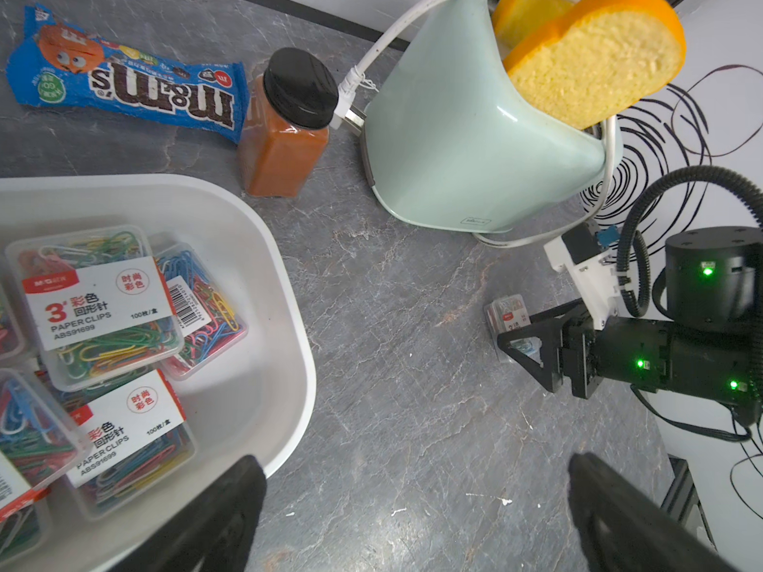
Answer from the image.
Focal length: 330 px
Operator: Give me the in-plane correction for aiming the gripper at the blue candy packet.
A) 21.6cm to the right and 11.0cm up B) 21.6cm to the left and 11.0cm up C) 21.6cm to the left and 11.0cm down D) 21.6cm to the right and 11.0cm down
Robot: B
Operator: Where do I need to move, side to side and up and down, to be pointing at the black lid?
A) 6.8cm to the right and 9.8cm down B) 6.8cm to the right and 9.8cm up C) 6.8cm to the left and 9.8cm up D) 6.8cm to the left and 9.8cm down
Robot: C
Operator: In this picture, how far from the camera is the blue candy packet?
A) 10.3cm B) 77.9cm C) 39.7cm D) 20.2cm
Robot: D
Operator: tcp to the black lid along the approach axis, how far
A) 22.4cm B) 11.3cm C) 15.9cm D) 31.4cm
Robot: C
